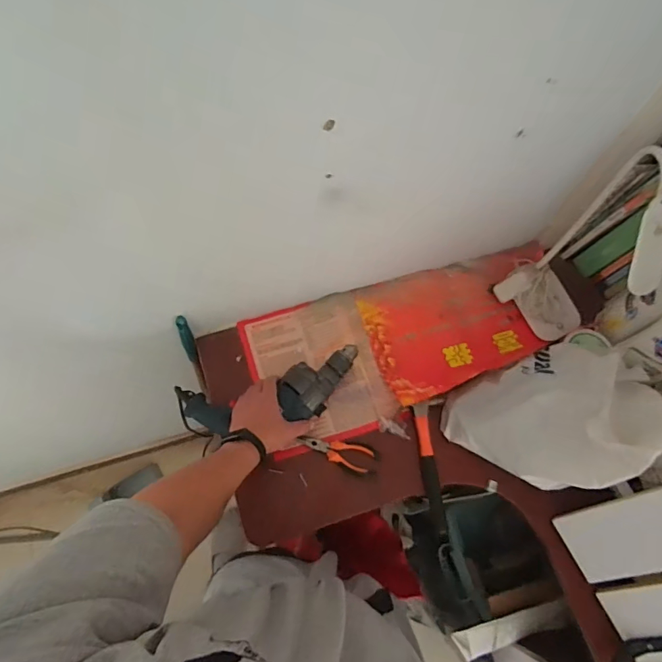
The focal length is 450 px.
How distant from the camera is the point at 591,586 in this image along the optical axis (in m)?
0.713

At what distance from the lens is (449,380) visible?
84.2 centimetres

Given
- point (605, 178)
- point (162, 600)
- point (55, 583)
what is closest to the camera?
point (55, 583)

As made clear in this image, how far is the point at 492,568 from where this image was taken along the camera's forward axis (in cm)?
107.1

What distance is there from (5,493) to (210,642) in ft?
4.659

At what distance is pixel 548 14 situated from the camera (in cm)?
67.3

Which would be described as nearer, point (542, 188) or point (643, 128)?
point (643, 128)

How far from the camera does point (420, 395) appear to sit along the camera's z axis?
0.789 m

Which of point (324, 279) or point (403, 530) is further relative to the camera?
point (403, 530)

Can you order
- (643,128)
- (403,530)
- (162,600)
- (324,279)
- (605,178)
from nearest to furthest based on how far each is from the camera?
(162,600), (643,128), (605,178), (324,279), (403,530)

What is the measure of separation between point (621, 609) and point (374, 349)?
0.588 metres

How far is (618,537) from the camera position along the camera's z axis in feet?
2.287

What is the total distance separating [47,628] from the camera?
23.0cm

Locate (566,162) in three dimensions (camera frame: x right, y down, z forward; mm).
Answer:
(391, -276, 769)

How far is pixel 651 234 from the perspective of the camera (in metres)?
0.662

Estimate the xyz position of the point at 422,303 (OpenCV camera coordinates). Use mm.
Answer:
(188, -53, 931)

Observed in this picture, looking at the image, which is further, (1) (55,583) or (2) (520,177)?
(2) (520,177)

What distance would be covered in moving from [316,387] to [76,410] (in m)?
0.916

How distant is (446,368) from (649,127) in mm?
484

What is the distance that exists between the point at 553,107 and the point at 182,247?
3.092 ft

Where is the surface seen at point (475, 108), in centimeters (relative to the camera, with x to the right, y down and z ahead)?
(23.6, -36.0, 76.3)

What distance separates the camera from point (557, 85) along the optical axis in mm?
712

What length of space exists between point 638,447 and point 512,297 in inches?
14.80
